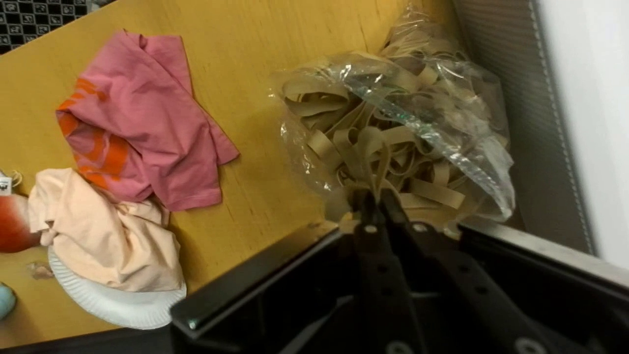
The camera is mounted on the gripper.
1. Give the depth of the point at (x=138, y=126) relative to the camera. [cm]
Around 39.8 centimetres.
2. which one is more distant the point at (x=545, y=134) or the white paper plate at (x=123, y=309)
My answer is the white paper plate at (x=123, y=309).
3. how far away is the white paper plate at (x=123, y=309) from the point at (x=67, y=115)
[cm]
I get 37.5 centimetres.
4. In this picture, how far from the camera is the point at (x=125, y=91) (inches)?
16.0 inches from the camera.
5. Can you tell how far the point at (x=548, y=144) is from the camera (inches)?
The depth is 11.4 inches.
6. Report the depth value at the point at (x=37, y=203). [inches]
Roughly 18.9 inches.
